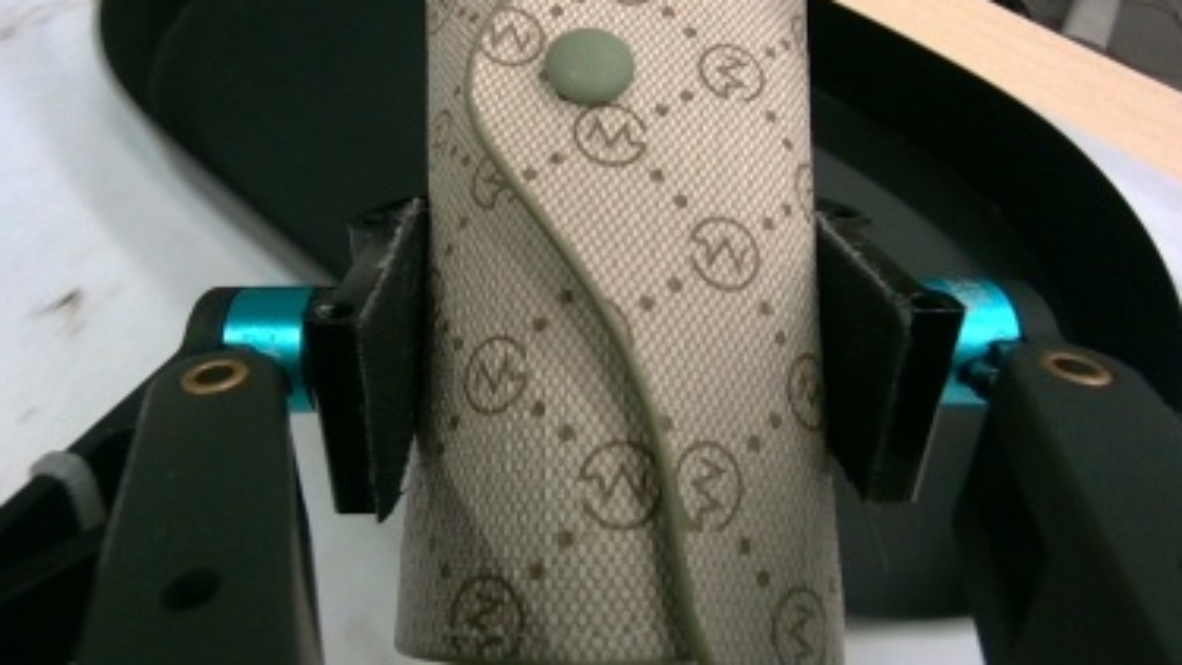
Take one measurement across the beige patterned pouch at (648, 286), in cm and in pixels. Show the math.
Actual size ≈ 5.2 cm
Edges: (427, 286), (814, 286)
Size in the image = 814 - 427 = 387 px
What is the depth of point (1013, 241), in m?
0.179
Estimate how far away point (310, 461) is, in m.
0.148
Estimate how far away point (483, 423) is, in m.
0.082
